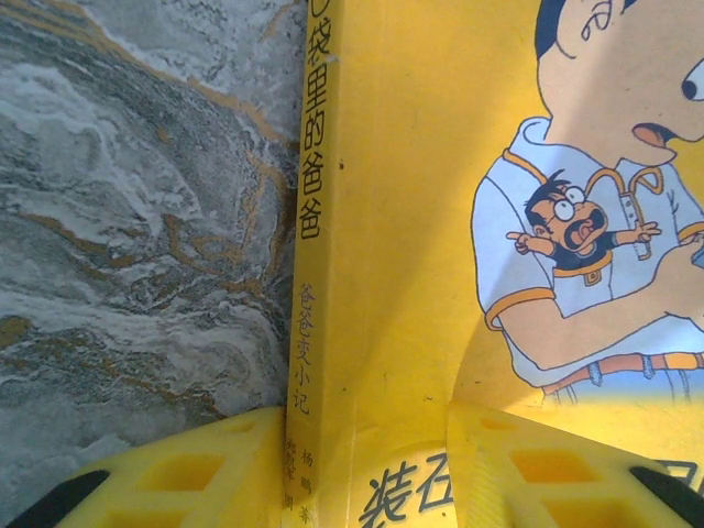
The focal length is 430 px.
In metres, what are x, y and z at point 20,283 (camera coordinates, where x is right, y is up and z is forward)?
(-0.051, -0.003, 0.066)

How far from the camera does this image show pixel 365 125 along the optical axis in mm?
80

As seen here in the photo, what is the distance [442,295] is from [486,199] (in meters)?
0.025

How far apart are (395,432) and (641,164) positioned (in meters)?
0.094

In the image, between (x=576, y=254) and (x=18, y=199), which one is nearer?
(x=18, y=199)

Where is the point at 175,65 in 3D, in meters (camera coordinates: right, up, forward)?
(-0.028, 0.032, 0.070)

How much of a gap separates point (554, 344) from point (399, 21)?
0.086m

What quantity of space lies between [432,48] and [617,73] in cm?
5.5

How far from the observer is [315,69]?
7.6 cm

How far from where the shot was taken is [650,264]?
0.385ft

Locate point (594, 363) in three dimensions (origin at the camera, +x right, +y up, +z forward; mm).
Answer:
(67, -27, 117)

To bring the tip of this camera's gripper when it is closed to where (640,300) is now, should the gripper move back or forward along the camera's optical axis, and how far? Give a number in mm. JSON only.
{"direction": "forward", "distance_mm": 25}

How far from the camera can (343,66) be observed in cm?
7.6

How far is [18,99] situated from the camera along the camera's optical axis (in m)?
0.062

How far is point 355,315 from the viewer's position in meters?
0.083

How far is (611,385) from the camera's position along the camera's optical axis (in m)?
0.119

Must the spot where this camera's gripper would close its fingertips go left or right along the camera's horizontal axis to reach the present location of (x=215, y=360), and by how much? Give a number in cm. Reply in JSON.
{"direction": "left", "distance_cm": 2.8}

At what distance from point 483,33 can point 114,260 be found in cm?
8.6

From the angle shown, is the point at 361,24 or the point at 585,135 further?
the point at 585,135

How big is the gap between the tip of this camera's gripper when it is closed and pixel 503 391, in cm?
3.9

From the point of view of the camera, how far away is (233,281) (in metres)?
0.081

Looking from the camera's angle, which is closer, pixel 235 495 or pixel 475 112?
pixel 235 495

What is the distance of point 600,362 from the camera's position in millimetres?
117

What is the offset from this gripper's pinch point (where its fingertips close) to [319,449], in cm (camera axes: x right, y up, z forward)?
(-0.7, 0.0, -1.2)

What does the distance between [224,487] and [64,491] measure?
0.023 metres
